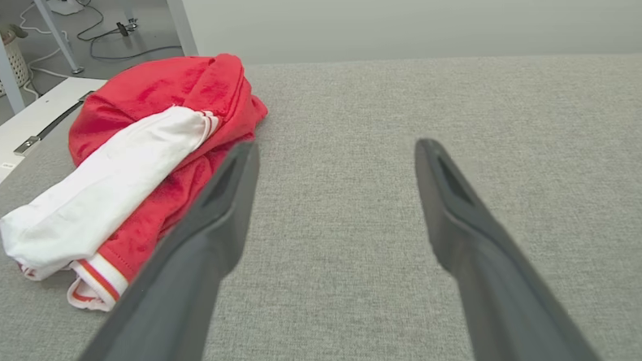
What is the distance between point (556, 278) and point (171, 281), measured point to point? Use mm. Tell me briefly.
Roughly 232 mm in a straight line.

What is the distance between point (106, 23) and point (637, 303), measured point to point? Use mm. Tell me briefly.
Roughly 1837 mm in a straight line.

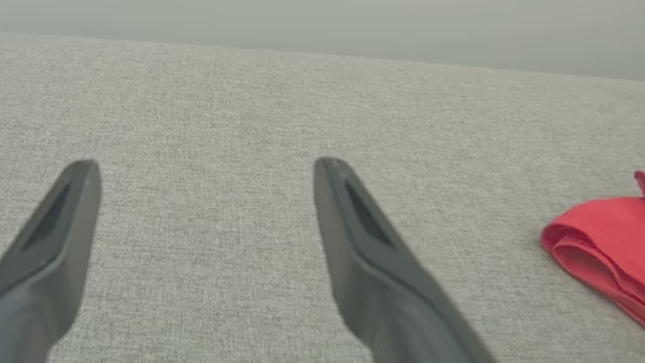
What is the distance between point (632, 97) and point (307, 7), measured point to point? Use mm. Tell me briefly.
Roughly 330 mm in a straight line.

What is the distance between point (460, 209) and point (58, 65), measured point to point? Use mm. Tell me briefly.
Roughly 273 mm in a straight line.

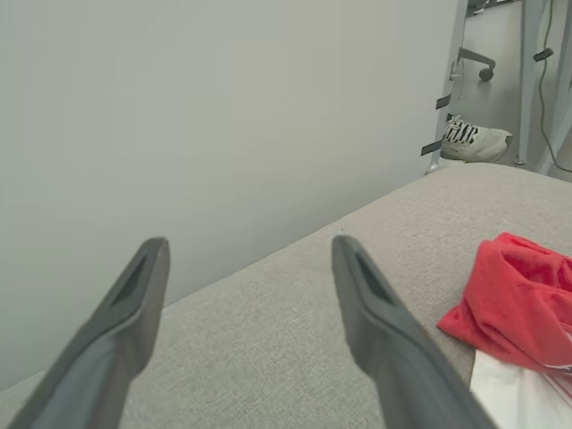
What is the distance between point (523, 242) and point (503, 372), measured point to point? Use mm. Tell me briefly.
Roughly 121 mm in a straight line.

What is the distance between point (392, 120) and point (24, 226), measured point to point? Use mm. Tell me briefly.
Roughly 618 mm in a straight line.

